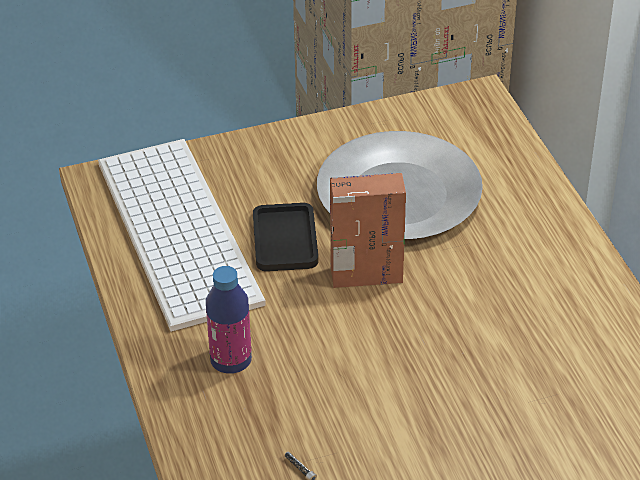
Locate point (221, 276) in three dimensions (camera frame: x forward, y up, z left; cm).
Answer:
(193.7, -4.4, 11.9)

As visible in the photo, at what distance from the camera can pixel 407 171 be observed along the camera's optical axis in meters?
2.30

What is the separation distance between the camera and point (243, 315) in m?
1.96

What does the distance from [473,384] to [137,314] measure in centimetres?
44.9

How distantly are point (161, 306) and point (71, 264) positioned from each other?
56.49 inches

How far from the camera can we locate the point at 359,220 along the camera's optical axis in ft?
6.74

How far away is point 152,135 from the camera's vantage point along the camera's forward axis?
3812 mm

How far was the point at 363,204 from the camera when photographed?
203.5 centimetres

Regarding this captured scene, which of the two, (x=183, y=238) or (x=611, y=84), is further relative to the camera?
(x=611, y=84)

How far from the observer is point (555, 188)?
7.463 feet

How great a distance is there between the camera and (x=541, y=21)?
333.1 centimetres

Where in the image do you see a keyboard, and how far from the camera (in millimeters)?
(175, 229), 2195 millimeters

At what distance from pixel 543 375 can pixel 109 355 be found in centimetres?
146.3

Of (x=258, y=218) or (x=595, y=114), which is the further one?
(x=595, y=114)

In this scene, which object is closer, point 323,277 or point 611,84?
point 323,277

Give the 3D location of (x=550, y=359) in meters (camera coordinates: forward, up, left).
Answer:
(2.033, -0.151, -0.292)

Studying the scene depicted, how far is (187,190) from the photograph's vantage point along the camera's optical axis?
2254 millimetres

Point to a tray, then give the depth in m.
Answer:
[285, 237], 2.201 m

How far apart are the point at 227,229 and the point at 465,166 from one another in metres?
0.36
